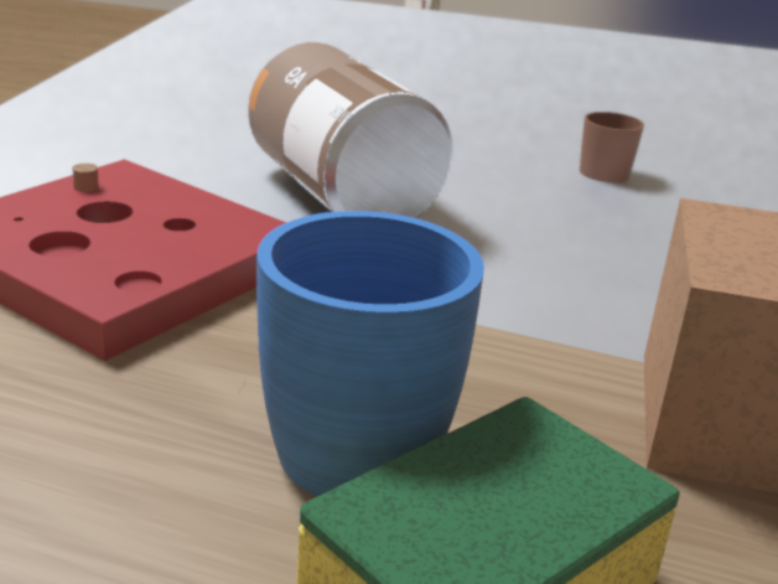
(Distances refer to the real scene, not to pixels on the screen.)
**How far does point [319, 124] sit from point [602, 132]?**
193 mm

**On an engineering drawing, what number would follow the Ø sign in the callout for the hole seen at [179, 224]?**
15 mm

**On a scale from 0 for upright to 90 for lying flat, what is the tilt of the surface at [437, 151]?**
0°

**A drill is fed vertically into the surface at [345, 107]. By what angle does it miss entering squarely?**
38°

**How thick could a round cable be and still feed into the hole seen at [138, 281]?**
20 mm

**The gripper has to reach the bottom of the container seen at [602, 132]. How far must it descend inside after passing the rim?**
32 mm

